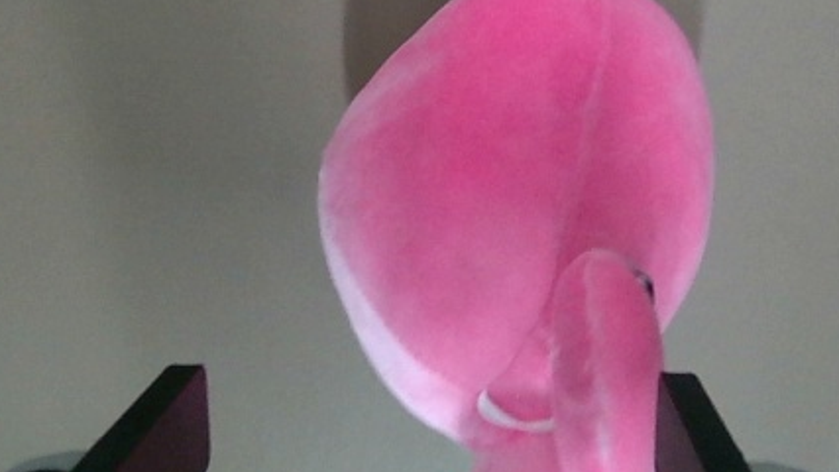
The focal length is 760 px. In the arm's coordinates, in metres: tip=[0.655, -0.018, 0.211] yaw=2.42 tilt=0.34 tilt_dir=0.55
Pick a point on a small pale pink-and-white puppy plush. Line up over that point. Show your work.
Small pale pink-and-white puppy plush: pixel (517, 176)
Spot straight below the gripper: (467, 255)
Gap right in the picture ≈ 0.015 m
Gap up in the picture ≈ 0.021 m
Picture right, in the arm's axes = (cos(yaw), sin(yaw)) = (cos(2.42), sin(2.42)) = (-0.751, 0.661)
Picture up, in the arm's axes = (-sin(yaw), cos(yaw)) = (-0.661, -0.751)
Move = gap right × picture right + gap up × picture up = 0.015 × (-0.751, 0.661) + 0.021 × (-0.661, -0.751) = (-0.025, -0.006) m
New position = tip + move = (0.655, -0.018) + (-0.025, -0.006) = (0.630, -0.024) m
Distance to move = √((-0.025)² + (-0.006)²) = 0.026 m
Lined up to begin with (within 0.02 m)? 0.026 ≥ 0.02, so no
